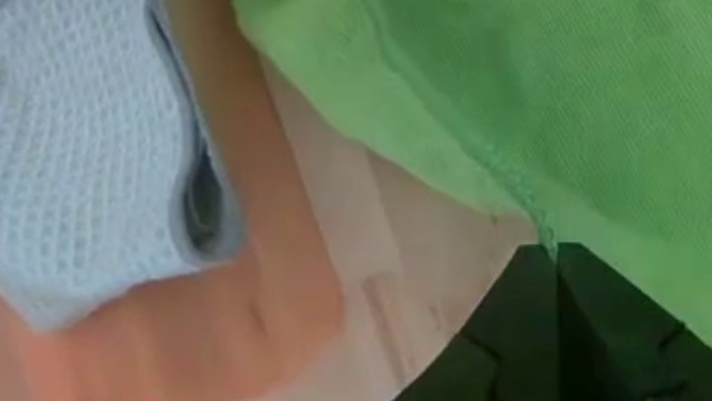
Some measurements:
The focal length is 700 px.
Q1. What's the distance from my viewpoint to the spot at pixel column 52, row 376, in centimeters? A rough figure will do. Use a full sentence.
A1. The range from the camera to the spot at pixel column 52, row 376 is 37 centimeters.

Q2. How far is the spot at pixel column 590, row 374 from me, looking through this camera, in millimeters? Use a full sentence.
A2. From the viewpoint of this photo, the spot at pixel column 590, row 374 is 73 millimeters away.

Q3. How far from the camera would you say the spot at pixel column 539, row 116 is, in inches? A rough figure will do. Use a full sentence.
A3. In this image, the depth of the spot at pixel column 539, row 116 is roughly 11 inches.

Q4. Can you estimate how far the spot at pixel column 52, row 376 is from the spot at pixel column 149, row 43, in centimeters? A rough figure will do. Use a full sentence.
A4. As the crow flies, the spot at pixel column 149, row 43 to the spot at pixel column 52, row 376 is 18 centimeters.

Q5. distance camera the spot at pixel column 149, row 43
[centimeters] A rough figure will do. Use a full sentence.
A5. The distance between the lens and the spot at pixel column 149, row 43 is 28 centimeters.

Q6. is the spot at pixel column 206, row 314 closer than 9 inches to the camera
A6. No

